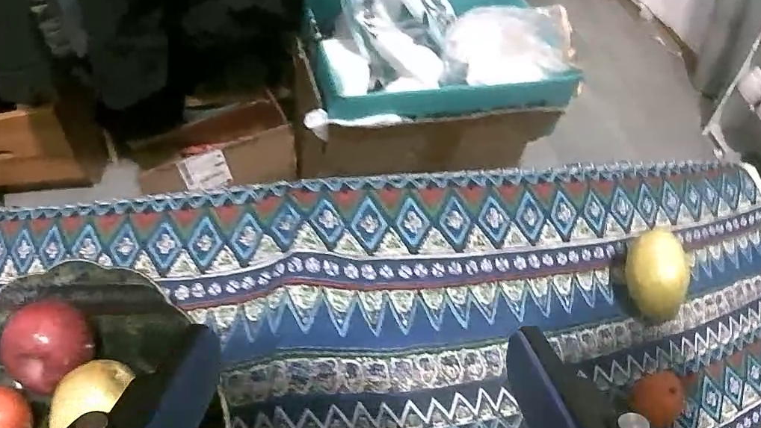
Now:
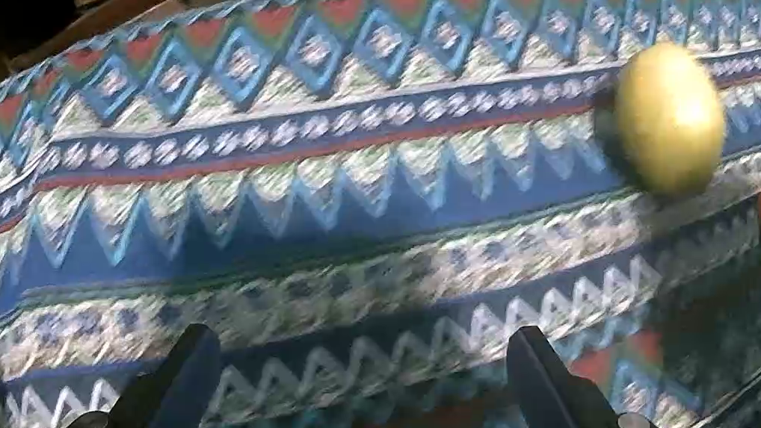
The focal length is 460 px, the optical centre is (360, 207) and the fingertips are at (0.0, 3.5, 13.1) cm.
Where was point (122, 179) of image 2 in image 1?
[343, 285]
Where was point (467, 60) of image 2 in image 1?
[541, 233]
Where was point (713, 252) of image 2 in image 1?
[680, 354]
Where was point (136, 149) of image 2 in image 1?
[349, 266]
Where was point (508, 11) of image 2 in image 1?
[566, 201]
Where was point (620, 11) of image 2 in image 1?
[634, 199]
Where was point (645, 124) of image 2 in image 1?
[640, 278]
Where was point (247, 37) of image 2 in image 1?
[415, 205]
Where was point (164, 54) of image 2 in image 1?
[362, 206]
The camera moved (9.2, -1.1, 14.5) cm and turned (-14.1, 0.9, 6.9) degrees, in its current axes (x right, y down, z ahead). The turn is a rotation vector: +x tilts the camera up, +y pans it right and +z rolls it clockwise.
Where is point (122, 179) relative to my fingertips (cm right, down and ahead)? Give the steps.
Match in image 1: (343, 285)
Lens distortion: too large to triangulate
Depth by eye ~ 18.8 cm
Right of the camera ~ -10.8 cm
Down from the camera ~ -1.3 cm
From the fingertips = (right, down, depth) - fingertips = (-10.8, -1.3, 18.8) - (0.0, 3.5, 13.1) = (-10.8, -4.8, 5.7) cm
Between the fingers? no
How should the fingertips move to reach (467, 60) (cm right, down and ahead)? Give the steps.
Match in image 1: (541, 233)
Lens distortion: too large to triangulate
Depth by eye ~ 23.2 cm
Right of the camera ~ 5.7 cm
Down from the camera ~ -7.9 cm
From the fingertips = (right, down, depth) - fingertips = (5.7, -7.9, 23.2) - (0.0, 3.5, 13.1) = (5.7, -11.4, 10.1) cm
Between the fingers? no
